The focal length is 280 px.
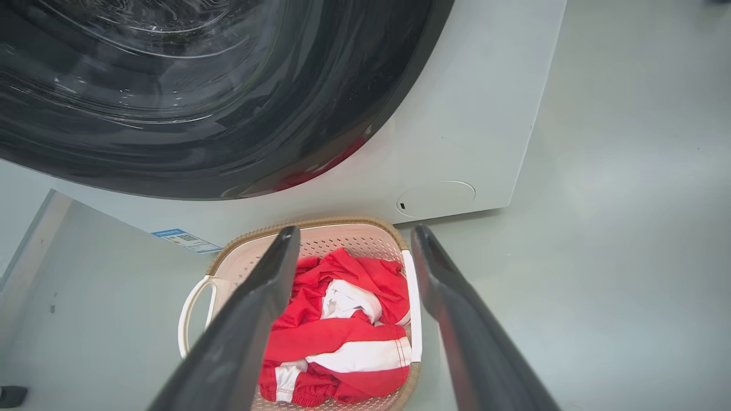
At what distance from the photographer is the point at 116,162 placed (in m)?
0.298

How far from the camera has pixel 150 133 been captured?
0.278 metres

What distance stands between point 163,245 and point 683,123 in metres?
1.091

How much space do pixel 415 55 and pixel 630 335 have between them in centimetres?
39.3

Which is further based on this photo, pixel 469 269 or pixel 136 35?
pixel 469 269

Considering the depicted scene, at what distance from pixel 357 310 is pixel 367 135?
234 mm

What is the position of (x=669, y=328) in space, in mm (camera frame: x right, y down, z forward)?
(351, 116, 312)

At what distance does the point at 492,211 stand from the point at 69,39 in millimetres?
533

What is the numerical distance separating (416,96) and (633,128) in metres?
0.419

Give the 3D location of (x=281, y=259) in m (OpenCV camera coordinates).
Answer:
(-0.029, 0.010, 0.095)

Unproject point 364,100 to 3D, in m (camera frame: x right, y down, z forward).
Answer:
(-0.002, -0.107, 0.233)

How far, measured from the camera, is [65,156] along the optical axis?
28.7 centimetres

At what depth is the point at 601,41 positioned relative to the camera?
20.72 inches

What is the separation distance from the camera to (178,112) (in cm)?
26.3

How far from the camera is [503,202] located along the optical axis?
420 mm

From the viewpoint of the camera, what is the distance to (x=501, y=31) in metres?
0.202

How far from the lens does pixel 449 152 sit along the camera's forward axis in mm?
317

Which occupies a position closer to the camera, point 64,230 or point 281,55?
point 281,55

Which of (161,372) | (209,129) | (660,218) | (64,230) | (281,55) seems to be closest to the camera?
(281,55)

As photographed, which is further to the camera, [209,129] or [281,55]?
[209,129]

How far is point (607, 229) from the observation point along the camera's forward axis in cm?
38.1

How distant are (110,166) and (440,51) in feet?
1.170

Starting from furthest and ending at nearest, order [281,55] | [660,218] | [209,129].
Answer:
[660,218], [209,129], [281,55]
